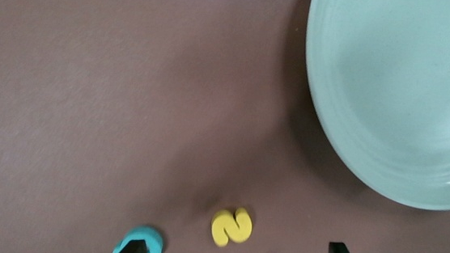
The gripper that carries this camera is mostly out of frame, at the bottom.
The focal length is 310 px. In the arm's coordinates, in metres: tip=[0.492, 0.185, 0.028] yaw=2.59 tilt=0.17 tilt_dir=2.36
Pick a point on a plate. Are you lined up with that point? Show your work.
Plate: at (413, 71)
Going straight down, the gripper lands at: (235, 225)
Offset right in the picture ~ 0.117 m
Offset up in the picture ~ 0.093 m
Picture right, in the arm's axes = (cos(yaw), sin(yaw)) = (cos(2.59), sin(2.59)) = (-0.852, 0.524)
Picture up, in the arm's axes = (-sin(yaw), cos(yaw)) = (-0.524, -0.852)
Move = offset right * picture right + offset up * picture up = 0.117 * (-0.852, 0.524) + 0.093 * (-0.524, -0.852) = (-0.148, -0.018) m
Goal = tip + move = (0.492, 0.185) + (-0.148, -0.018) = (0.344, 0.167) m
Distance to move = sqrt((-0.148)**2 + (-0.018)**2) = 0.149 m
Lined up (within 0.02 m)? 0.149 >= 0.02, so no
